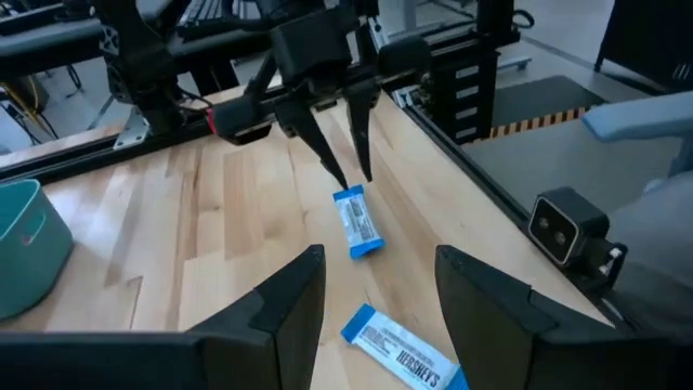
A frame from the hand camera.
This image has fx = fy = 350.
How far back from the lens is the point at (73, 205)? 491mm.
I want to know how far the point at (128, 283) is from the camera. 357mm.
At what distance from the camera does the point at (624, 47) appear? 2063mm.
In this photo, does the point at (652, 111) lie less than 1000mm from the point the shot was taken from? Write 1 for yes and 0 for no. 1
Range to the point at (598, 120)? 511mm.
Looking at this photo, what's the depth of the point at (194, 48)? 807mm.
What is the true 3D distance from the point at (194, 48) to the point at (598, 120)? 818mm.
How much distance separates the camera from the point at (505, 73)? 2454mm.
